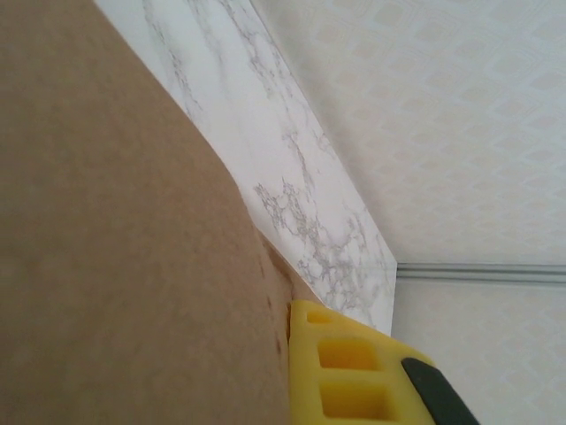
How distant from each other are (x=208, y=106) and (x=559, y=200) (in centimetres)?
55.1

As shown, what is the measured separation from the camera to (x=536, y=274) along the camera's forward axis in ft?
2.35

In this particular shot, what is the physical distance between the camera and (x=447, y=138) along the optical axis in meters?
0.48

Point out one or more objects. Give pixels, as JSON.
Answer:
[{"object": "cardboard", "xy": [115, 248]}]

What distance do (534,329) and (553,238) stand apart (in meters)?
0.20

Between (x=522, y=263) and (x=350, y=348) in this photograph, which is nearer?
(x=350, y=348)

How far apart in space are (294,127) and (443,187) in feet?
0.99

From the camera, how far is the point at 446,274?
0.81 meters

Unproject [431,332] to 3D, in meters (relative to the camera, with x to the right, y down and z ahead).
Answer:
(0.334, 0.271, 0.770)

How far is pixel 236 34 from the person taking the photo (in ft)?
1.10

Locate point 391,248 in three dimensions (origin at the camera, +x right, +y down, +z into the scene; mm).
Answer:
(245, 84, 775)

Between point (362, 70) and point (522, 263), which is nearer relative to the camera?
point (362, 70)

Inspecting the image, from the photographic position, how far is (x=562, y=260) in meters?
0.68

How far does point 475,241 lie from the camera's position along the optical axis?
695 millimetres

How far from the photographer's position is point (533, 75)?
374mm

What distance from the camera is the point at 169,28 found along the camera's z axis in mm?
264

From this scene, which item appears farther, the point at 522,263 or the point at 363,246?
the point at 522,263

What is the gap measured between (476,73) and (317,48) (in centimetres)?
18.5
